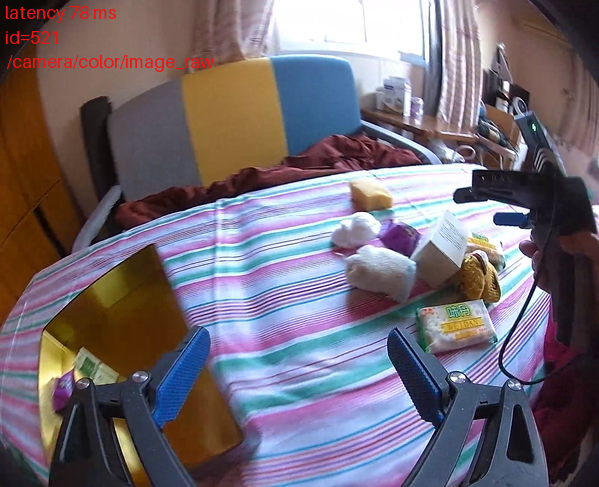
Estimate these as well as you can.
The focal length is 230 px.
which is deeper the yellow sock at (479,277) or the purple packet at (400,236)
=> The purple packet
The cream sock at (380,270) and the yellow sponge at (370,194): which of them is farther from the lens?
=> The yellow sponge
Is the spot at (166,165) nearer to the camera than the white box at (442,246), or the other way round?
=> The white box at (442,246)
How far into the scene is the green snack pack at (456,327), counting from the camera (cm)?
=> 18.7 centimetres
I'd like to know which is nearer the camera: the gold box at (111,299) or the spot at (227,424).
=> The spot at (227,424)
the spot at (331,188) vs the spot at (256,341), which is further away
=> The spot at (331,188)
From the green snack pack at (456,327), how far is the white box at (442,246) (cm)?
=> 8.9 centimetres
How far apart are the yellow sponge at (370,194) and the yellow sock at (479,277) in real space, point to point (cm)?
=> 21.5 centimetres
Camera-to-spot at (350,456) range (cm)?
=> 13.3 centimetres
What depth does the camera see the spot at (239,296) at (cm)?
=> 26.8 centimetres
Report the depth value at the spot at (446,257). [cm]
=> 21.4 centimetres
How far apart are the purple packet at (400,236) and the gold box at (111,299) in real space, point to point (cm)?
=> 42.9 centimetres
